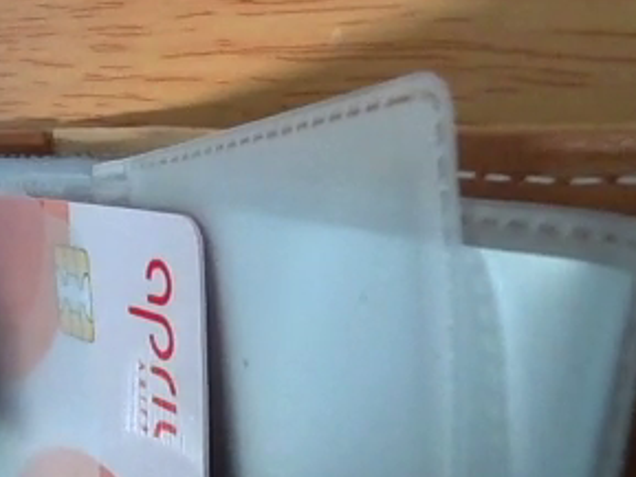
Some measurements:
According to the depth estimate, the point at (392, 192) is 76 millimetres from the camera.
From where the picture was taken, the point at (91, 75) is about 110 millimetres away.
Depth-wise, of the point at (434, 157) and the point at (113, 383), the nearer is the point at (434, 157).
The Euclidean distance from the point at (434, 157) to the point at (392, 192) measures 5 millimetres.
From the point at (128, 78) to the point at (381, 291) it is 46 millimetres.
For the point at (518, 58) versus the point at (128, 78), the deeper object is the point at (128, 78).
